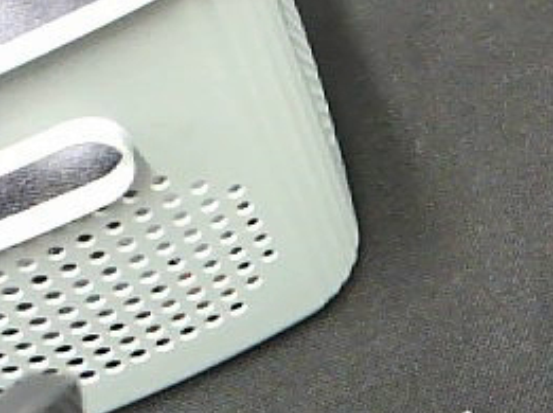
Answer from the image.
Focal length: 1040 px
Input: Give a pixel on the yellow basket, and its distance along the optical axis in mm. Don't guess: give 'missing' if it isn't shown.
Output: missing
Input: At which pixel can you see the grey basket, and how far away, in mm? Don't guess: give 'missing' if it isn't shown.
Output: 200,198, 366 mm
